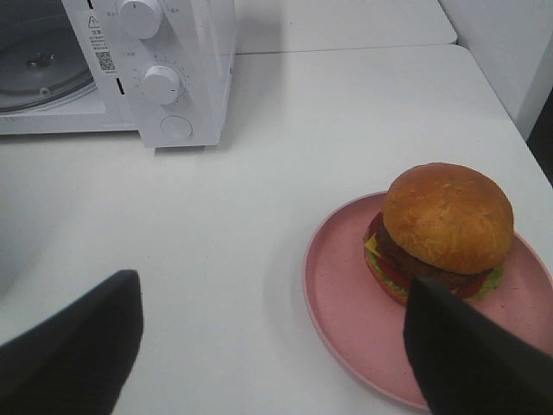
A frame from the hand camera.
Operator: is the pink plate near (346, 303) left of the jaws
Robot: No
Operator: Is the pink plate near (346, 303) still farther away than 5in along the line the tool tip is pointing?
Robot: Yes
